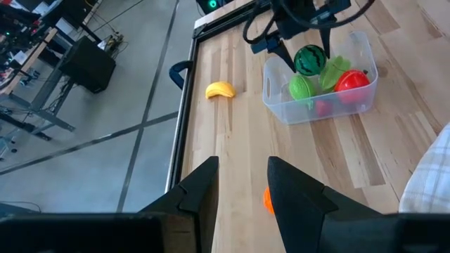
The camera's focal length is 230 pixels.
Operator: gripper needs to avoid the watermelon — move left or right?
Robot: left
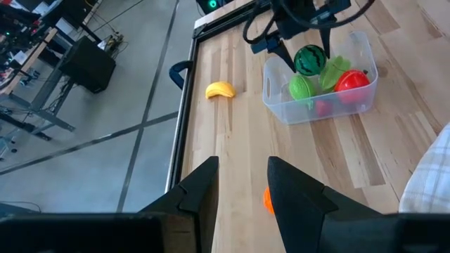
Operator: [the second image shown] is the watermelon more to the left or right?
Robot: right
